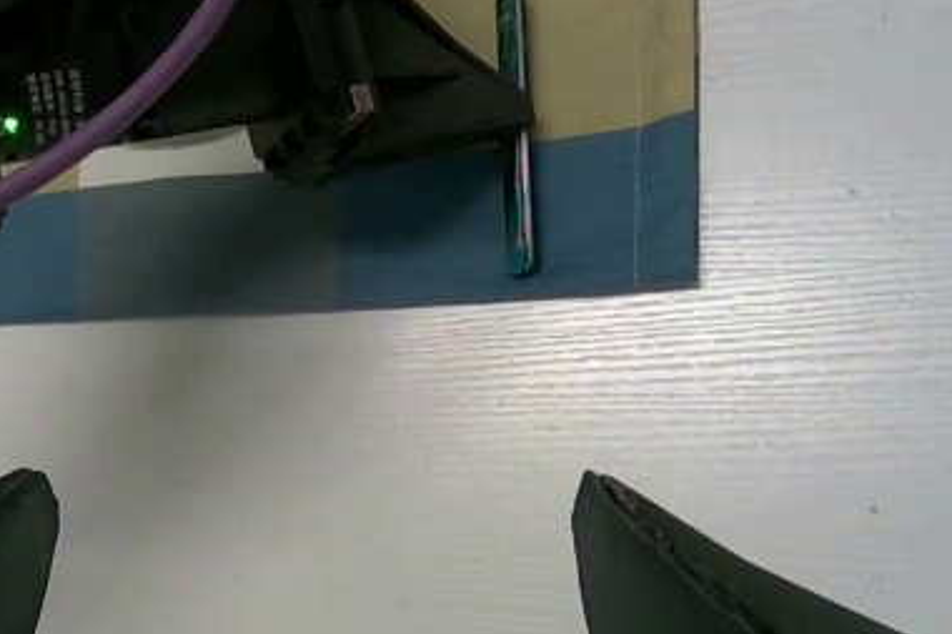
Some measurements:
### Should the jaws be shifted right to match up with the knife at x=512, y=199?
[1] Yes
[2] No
1

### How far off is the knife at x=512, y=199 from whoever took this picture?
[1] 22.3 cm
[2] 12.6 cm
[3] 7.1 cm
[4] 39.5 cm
4

